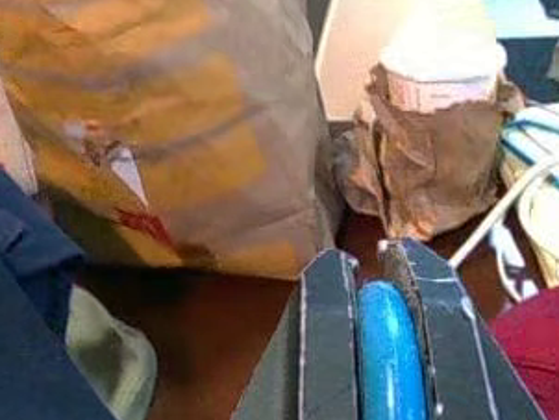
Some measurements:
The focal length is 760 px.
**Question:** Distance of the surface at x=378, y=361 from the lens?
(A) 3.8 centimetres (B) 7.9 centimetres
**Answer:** B

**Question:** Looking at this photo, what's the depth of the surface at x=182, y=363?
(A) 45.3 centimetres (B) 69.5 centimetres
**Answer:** A

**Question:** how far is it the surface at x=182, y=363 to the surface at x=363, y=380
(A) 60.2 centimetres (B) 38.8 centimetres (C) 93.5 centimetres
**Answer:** B

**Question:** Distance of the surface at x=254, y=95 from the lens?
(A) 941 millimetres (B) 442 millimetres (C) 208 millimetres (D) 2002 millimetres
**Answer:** B

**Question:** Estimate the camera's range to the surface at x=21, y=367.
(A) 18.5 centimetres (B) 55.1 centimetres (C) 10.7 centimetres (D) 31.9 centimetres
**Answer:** D

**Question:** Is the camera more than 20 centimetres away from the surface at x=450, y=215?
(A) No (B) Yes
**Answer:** B

